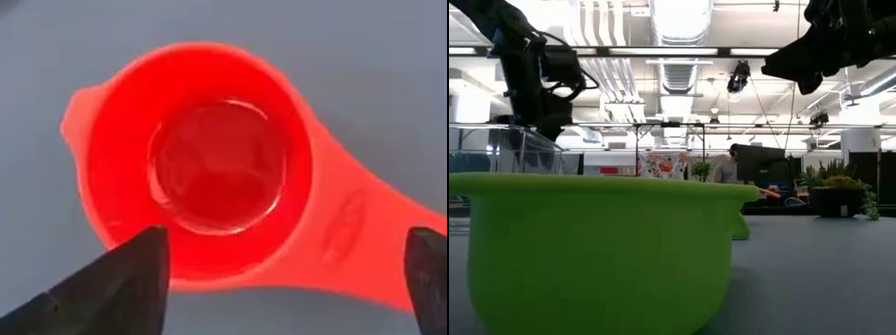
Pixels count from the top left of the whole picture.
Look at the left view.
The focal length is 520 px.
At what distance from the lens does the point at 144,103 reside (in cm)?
17.5

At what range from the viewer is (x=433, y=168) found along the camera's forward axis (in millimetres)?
198

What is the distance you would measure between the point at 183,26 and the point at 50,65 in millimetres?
58

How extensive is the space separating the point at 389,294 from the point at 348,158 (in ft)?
0.144

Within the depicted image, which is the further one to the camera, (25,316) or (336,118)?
(336,118)

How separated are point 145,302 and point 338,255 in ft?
0.266

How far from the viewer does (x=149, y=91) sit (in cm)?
17.1

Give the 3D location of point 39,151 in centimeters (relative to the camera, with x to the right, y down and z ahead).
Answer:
(-7.7, -0.7, 22.2)

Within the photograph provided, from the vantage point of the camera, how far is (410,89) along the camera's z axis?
0.652 ft

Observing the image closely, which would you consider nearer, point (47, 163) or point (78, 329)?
point (78, 329)

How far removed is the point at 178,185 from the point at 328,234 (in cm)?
6.1

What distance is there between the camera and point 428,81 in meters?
0.198

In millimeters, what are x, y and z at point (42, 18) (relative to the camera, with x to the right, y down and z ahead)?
(-76, -63, 221)

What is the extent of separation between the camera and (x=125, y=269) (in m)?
0.083

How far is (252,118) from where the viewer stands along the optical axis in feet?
0.608

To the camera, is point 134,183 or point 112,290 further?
point 134,183

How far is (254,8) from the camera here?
0.680 feet
